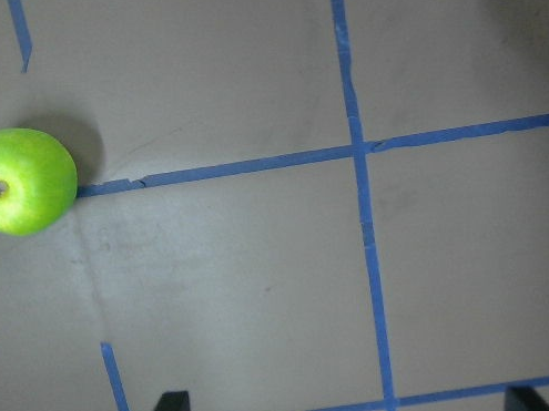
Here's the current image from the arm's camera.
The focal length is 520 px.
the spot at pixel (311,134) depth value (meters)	0.415
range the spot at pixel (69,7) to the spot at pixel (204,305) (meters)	0.260
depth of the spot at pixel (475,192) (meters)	0.420
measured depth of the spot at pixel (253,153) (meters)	0.421
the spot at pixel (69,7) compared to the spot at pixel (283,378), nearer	spot at pixel (69,7)
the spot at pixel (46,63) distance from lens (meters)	0.412
